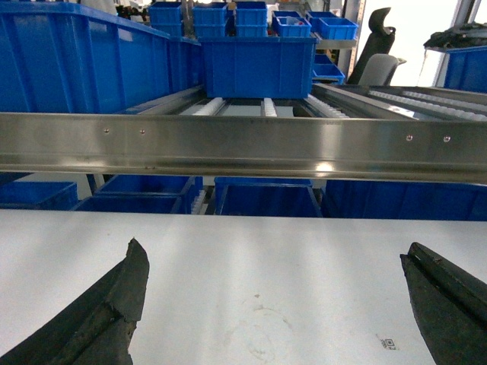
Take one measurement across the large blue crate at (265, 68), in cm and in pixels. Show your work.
Real span ≈ 30.7 cm
Edge pixels: (205, 68), (311, 68)
Span in the image = 311 - 205 = 106 px
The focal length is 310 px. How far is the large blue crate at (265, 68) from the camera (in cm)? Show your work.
Depth = focal length · real span / span in the image = 310 · 30.7 / 106 = 89.8 cm
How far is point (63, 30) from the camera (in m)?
0.444
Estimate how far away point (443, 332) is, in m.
0.081
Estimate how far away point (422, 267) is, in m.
0.088
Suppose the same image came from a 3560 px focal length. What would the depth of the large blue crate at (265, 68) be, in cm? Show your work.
Depth = focal length · real span / span in the image = 3560 · 30.7 / 106 = 1031.1 cm
